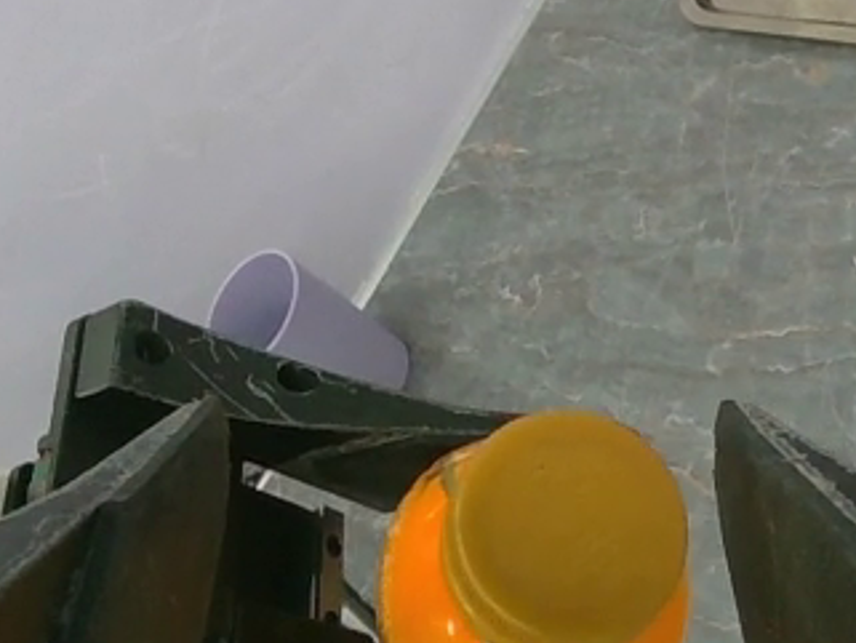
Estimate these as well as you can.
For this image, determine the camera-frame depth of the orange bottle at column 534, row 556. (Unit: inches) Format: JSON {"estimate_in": 6.7}
